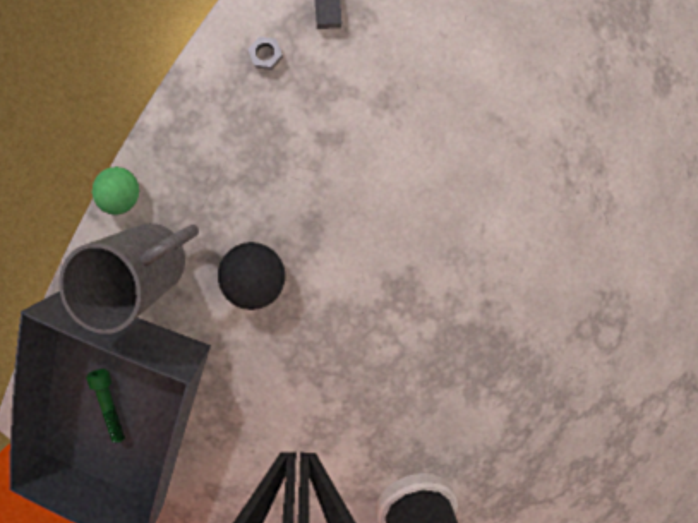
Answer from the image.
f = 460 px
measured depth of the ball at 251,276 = 351 mm
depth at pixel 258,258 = 357 mm
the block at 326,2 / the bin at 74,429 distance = 503 mm
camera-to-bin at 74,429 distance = 424 mm
